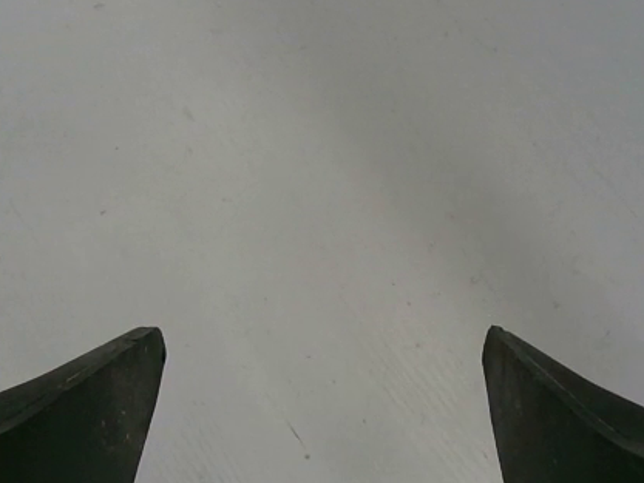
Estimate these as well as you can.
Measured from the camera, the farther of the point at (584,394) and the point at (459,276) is the point at (459,276).
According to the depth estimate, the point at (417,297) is 33.5 centimetres from the camera.
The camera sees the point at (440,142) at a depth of 36.1 centimetres.
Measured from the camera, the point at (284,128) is 37.1 centimetres away.
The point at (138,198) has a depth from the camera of 36.4 centimetres.
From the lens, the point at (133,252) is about 35.5 centimetres away.
